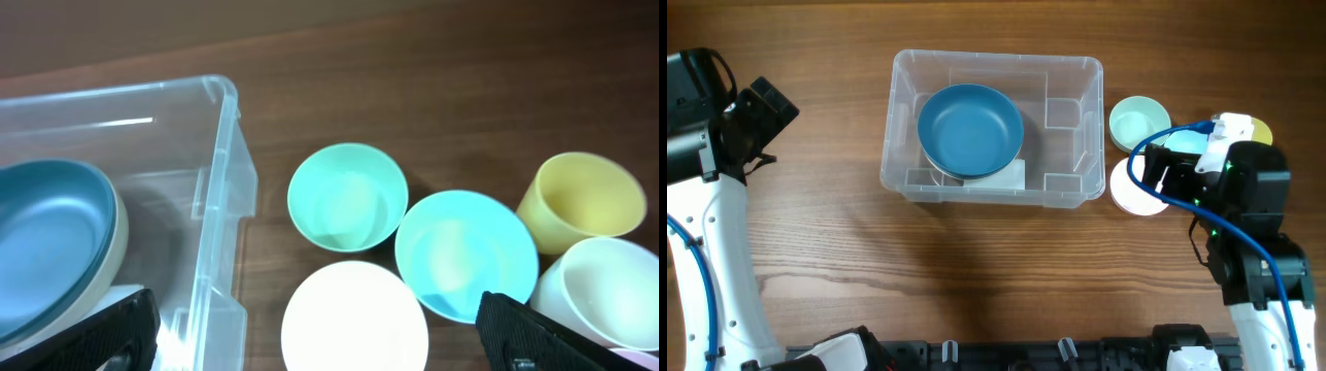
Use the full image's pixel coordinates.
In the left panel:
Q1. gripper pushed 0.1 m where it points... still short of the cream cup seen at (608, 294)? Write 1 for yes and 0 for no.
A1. 1

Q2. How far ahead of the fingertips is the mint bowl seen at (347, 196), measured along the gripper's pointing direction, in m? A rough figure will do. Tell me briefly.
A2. 0.27 m forward.

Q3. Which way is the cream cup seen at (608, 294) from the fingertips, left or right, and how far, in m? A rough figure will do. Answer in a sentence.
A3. My estimate is 0.24 m right.

